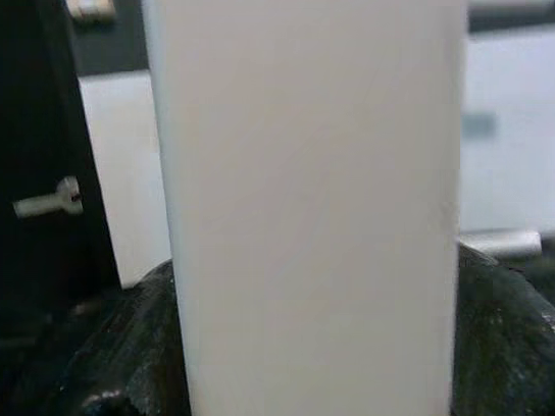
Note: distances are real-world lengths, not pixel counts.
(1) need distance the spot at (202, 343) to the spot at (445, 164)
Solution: roughly 4.4 centimetres
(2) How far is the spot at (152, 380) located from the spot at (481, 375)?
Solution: About 5.1 centimetres.
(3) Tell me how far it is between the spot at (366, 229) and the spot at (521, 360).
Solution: About 3.0 centimetres apart.
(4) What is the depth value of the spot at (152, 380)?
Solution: The spot at (152, 380) sits about 5.9 centimetres away.
